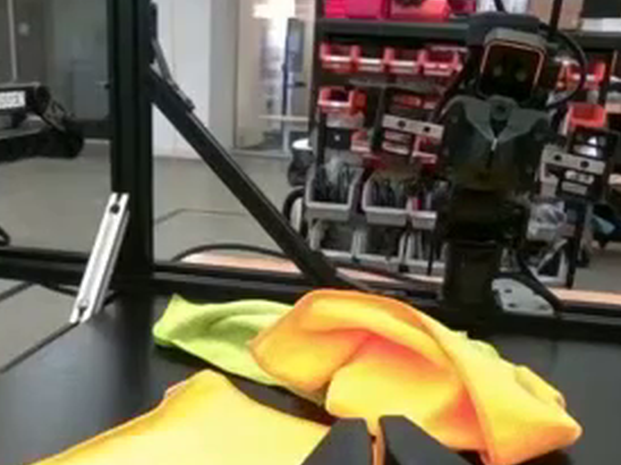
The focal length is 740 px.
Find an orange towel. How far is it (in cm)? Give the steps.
Location: (356, 350)
Opposite edges: (285, 317), (551, 450)
Size in the image = √((551 − 285)² + (450 − 317)²) = 297 px
Real size ≈ 21.2 cm
Depth = focal length × real size ÷ size in the image = 740 × 21.2 ÷ 297 = 52.8 cm
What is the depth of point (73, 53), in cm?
511.6
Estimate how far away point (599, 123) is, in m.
2.102
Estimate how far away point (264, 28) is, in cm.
456.0
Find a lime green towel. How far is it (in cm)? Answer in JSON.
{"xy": [211, 330], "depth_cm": 64.8}
